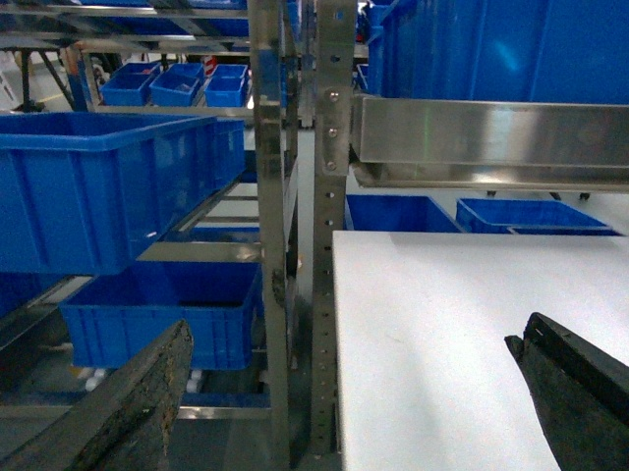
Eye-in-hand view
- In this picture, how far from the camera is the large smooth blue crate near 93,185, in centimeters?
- 45.9 cm
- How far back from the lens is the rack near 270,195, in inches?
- 24.1 in
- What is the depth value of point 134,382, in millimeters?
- 75 mm
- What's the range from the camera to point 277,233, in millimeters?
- 644 mm
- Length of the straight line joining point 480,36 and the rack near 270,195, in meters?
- 0.346 m
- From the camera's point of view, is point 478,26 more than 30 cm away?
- Yes
